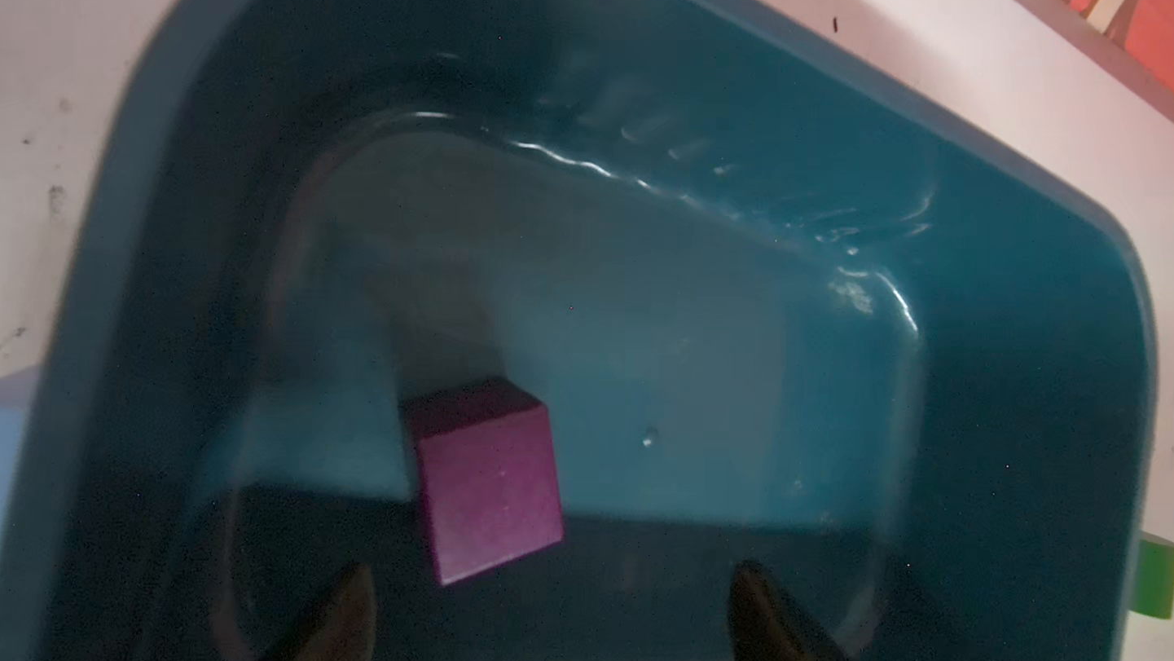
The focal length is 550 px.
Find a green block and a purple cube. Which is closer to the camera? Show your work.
Green block: at (1158, 553), depth: about 24.5 cm
Purple cube: at (478, 428), depth: about 11.1 cm
Comparison: 11.1 < 24.5
Closer: purple cube
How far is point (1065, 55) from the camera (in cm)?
24.1
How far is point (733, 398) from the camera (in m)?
0.172
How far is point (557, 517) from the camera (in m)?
0.118
